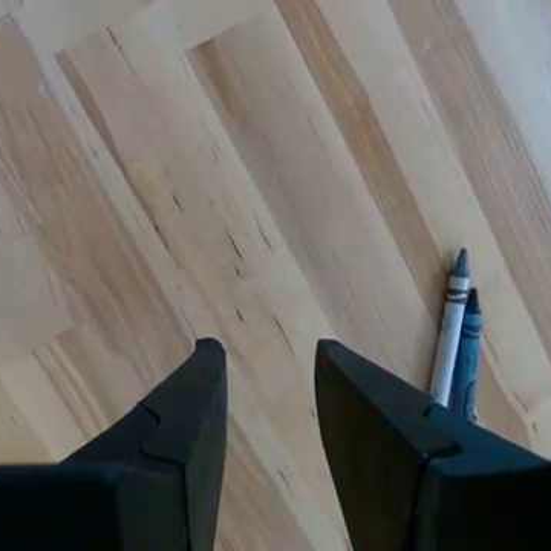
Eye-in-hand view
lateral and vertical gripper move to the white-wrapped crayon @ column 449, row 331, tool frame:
right: 0.089 meters, down: 0.047 meters
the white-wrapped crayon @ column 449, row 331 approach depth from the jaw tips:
0.107 meters
